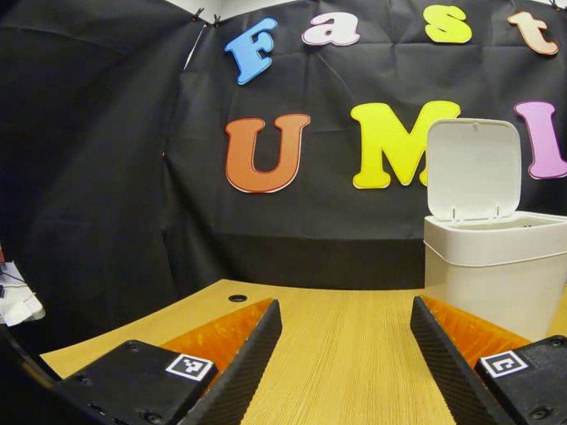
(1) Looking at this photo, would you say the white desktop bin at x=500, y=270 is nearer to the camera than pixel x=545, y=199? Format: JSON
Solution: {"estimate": true}
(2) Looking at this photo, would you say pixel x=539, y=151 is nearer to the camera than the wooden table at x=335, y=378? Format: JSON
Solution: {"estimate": false}
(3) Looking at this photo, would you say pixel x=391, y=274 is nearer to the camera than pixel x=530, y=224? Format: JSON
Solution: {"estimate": false}
